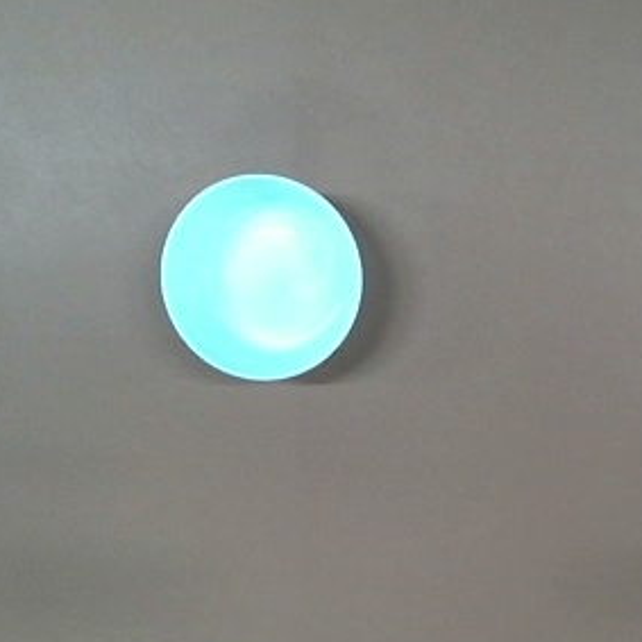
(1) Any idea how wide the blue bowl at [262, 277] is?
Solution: 12.2 cm.
